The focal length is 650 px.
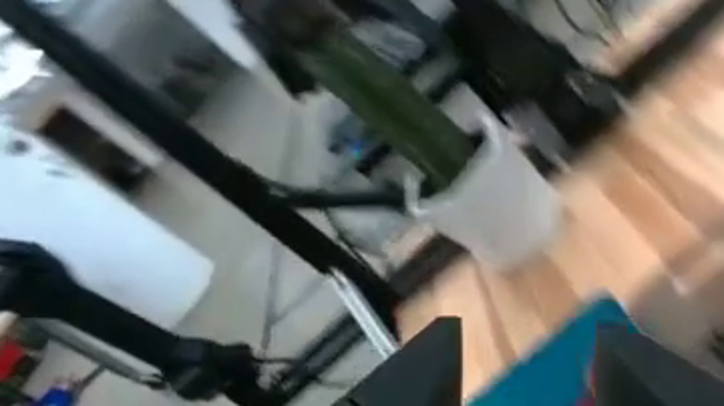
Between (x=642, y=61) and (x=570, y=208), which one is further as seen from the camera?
(x=642, y=61)

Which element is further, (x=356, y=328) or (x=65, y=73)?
(x=356, y=328)

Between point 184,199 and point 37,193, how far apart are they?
1.82 metres

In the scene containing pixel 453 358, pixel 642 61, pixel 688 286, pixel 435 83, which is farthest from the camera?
pixel 435 83

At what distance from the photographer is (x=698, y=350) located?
1.600 feet

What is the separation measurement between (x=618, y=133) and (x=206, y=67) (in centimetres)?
524.7

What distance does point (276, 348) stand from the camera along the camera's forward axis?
343.4 cm

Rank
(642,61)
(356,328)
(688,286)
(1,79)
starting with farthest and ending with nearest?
(1,79) → (356,328) → (642,61) → (688,286)

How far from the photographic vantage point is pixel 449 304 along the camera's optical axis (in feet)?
2.73

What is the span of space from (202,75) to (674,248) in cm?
546.2

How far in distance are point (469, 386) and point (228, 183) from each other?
1.235 ft

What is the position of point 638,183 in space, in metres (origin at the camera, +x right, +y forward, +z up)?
(0.310, 0.696, 0.022)

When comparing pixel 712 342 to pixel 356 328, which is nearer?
pixel 712 342

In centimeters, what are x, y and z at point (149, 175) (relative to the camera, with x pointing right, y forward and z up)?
(-184.8, 619.9, 23.3)

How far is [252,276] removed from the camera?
4519 millimetres

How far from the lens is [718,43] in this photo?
29.54 inches

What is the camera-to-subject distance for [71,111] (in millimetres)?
5775

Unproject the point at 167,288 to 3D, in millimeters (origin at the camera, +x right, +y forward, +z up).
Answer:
(-1279, 4635, -582)

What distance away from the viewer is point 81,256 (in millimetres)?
4377

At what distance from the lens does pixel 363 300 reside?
2.868 ft

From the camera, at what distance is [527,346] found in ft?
2.16

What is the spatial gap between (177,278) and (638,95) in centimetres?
422.1

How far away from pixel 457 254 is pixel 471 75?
1.674 feet
